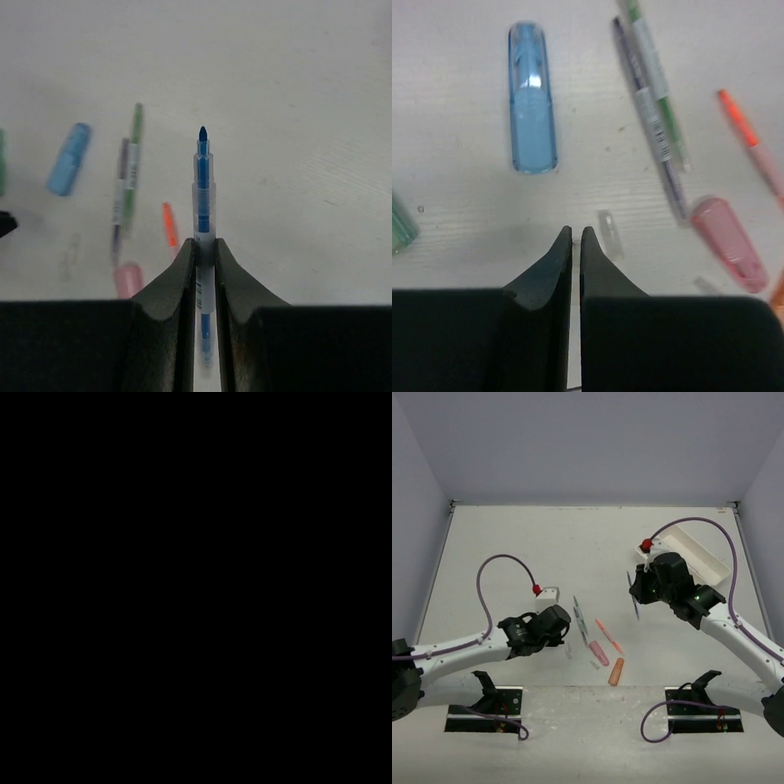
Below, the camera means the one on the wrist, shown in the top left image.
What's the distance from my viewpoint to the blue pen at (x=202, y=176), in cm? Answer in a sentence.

Its depth is about 13.1 cm.

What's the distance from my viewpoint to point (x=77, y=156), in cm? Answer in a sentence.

Its depth is about 36.1 cm.

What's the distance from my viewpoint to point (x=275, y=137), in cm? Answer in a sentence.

Its depth is about 30.3 cm.

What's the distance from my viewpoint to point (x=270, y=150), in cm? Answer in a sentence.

Its depth is about 30.4 cm.

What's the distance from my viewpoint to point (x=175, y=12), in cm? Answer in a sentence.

Its depth is about 34.2 cm.

